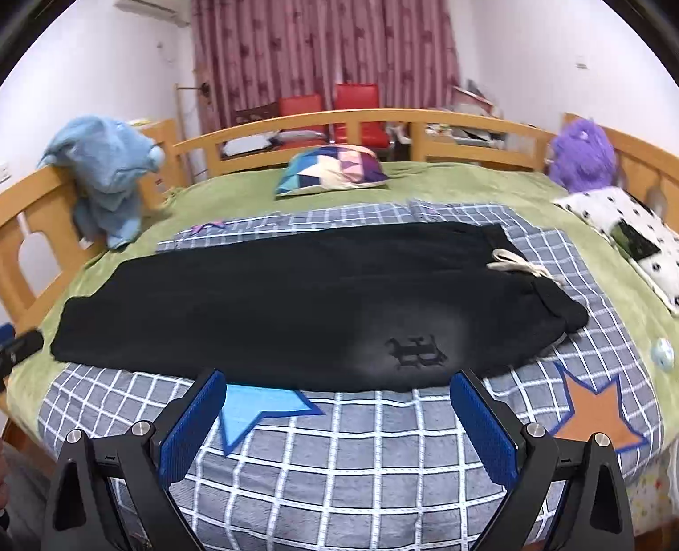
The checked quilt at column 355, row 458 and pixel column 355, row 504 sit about 4.7 cm from each other.
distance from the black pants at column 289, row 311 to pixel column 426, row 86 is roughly 254.6 cm
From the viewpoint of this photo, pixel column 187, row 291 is 43.5 cm away.
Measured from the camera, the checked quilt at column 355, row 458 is 21.2 cm away.
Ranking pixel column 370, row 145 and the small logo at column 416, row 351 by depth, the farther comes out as pixel column 370, row 145.
